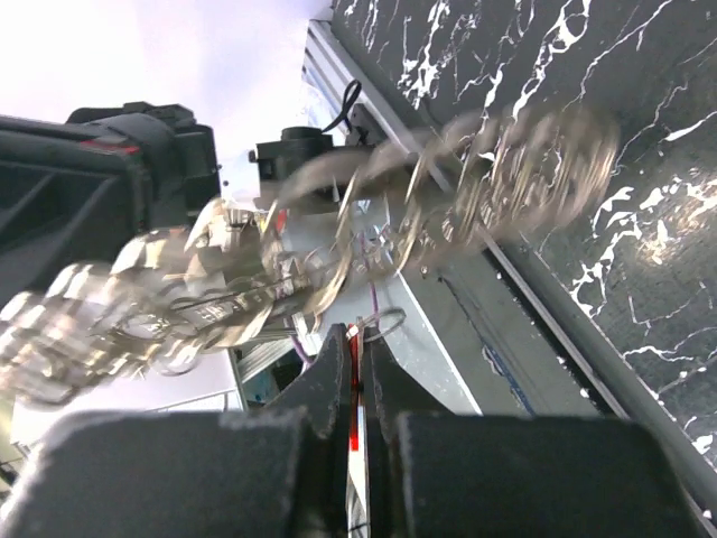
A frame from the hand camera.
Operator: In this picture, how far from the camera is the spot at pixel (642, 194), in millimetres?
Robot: 258 mm
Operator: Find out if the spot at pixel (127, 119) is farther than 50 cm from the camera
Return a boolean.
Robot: False
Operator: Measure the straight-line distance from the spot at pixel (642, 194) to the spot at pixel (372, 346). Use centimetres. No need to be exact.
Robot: 23 cm
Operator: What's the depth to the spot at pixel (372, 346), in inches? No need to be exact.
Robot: 5 in
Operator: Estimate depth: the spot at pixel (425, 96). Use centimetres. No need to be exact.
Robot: 44 cm
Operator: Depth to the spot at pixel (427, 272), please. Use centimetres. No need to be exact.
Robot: 47 cm
